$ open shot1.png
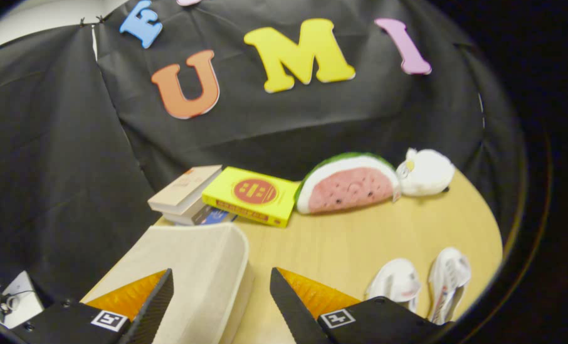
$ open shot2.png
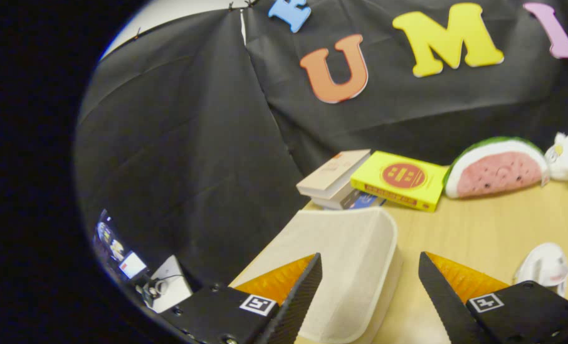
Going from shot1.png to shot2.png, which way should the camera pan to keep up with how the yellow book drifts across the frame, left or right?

right

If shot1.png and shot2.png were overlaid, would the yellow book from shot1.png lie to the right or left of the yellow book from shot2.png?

left

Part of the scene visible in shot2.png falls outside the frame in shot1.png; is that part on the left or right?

left

